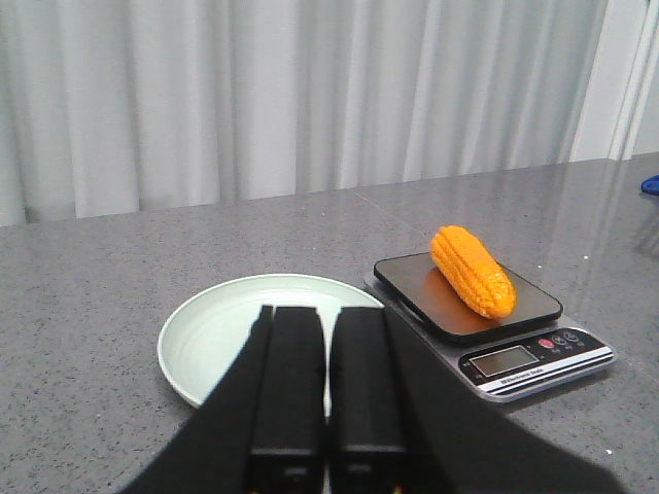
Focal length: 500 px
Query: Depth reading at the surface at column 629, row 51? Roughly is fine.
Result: 1036 mm
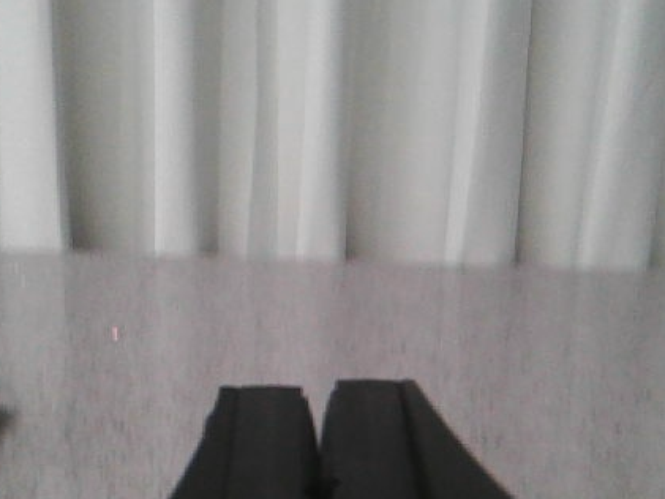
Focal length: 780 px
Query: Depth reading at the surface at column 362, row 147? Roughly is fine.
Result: 743 mm
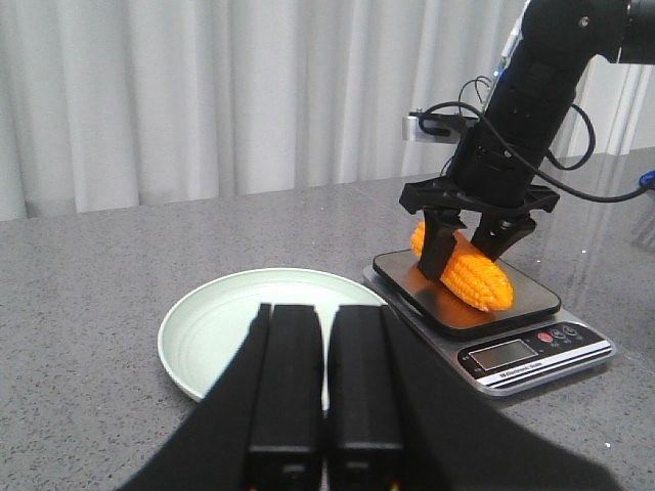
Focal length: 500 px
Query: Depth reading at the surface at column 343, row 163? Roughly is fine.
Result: 853 mm
